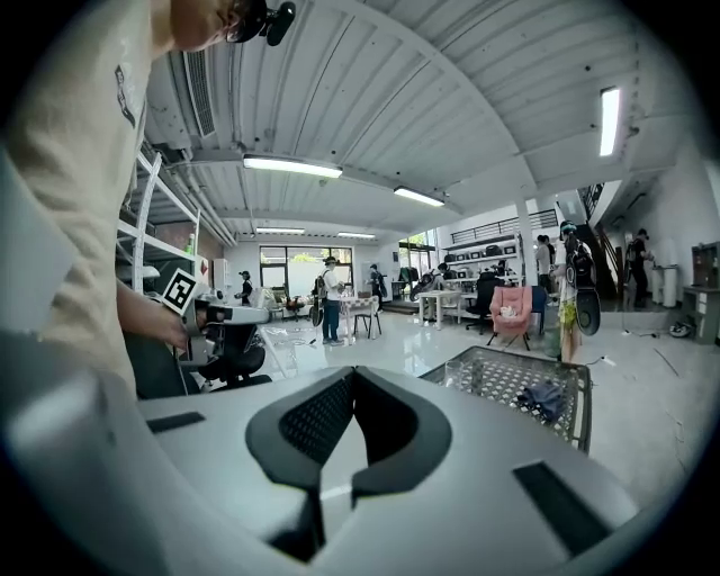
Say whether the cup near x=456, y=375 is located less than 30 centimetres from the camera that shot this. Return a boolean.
False
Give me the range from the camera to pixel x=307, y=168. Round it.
About 1.82 metres.
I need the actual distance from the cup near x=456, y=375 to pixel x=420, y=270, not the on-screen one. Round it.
About 5.15 metres.
